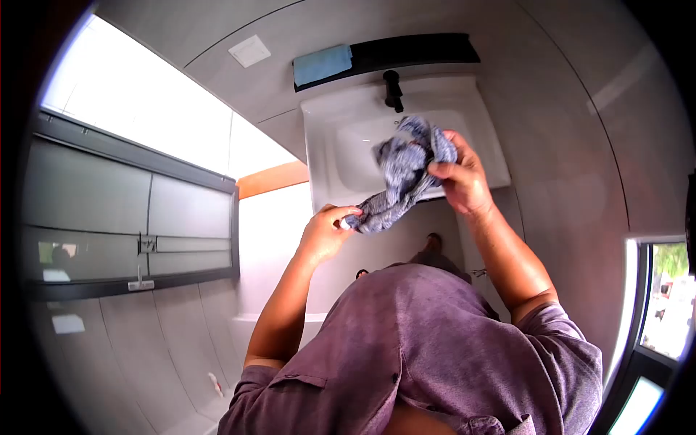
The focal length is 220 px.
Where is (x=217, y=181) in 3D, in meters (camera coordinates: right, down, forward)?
(-1.023, -0.320, 1.311)

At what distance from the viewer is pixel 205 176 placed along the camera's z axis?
120.5 centimetres

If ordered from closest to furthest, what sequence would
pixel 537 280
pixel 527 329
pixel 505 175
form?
pixel 527 329 < pixel 537 280 < pixel 505 175

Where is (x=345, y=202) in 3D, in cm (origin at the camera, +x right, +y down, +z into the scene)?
(-4.9, -7.4, 66.3)

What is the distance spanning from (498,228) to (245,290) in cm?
175.9

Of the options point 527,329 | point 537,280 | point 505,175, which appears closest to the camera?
point 527,329

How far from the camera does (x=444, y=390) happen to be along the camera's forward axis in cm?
15.3

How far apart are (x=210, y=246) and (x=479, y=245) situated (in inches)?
59.08

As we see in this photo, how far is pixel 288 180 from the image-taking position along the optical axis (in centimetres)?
169.6

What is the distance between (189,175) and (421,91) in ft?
4.318

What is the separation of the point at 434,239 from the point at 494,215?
101.2 cm

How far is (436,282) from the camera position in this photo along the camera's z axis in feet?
1.120

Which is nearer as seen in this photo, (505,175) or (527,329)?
(527,329)

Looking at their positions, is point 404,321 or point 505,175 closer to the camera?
point 404,321

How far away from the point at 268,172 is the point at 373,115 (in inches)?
49.77

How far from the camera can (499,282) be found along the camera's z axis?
1.093 ft

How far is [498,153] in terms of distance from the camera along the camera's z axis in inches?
22.53

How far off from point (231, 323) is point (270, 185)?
1138 mm

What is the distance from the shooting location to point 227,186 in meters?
1.436

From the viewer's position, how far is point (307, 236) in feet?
1.296

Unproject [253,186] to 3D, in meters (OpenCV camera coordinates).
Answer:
(-0.871, -0.321, 1.620)

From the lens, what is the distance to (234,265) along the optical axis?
147.2cm

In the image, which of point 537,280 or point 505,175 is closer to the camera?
point 537,280
